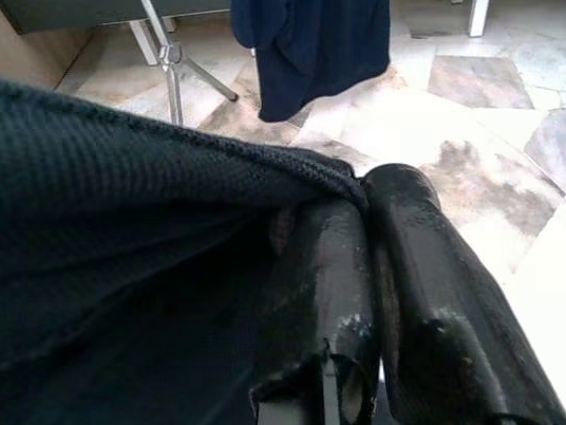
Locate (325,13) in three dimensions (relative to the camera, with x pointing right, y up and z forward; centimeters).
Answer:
(9.0, 41.7, 87.7)

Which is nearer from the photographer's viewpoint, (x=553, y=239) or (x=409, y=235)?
(x=409, y=235)

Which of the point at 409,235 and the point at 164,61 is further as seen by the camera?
the point at 164,61

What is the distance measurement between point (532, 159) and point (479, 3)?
574 mm

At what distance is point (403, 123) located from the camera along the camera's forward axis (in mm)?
1151

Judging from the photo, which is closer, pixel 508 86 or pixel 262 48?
pixel 262 48

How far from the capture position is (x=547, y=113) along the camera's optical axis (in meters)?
1.08

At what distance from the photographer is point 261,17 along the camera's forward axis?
0.77 m

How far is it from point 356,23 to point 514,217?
55.8 centimetres

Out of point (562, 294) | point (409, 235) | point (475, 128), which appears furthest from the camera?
point (475, 128)

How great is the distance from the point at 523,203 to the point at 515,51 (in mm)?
609

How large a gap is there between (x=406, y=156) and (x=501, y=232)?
29.9 centimetres

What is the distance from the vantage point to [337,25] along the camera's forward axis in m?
0.91

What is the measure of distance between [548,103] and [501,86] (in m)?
0.14

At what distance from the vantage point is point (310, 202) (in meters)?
0.08

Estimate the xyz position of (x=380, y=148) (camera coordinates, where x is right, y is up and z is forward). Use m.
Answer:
(0.258, 0.169, 1.106)

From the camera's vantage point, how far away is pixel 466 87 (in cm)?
119.7

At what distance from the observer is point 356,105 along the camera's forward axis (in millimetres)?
1234

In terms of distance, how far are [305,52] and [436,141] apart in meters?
0.43

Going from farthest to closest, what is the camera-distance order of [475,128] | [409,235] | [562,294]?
[475,128] > [562,294] > [409,235]

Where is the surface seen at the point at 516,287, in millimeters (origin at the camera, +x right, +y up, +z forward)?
(459, -146, 812)

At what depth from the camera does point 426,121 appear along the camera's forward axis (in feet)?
3.74

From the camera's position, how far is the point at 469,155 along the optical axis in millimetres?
1033
